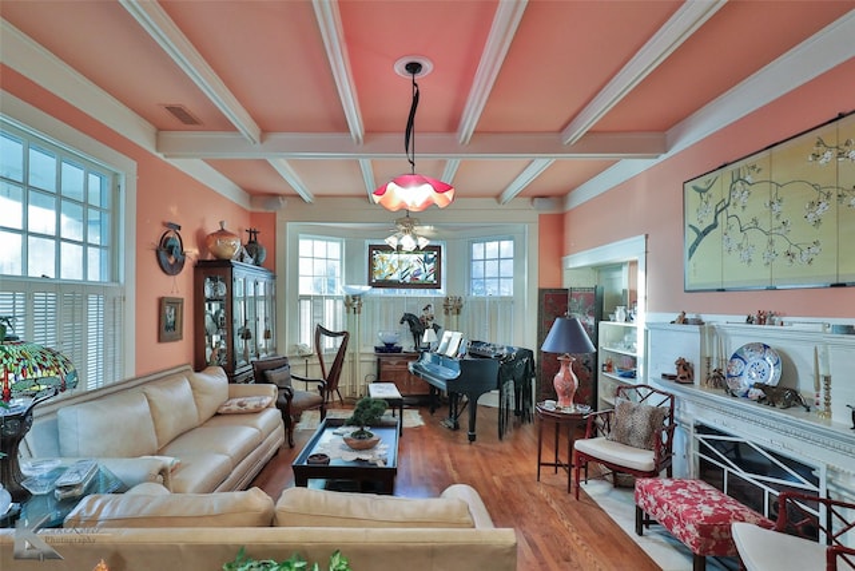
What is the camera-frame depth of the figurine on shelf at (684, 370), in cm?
299.8
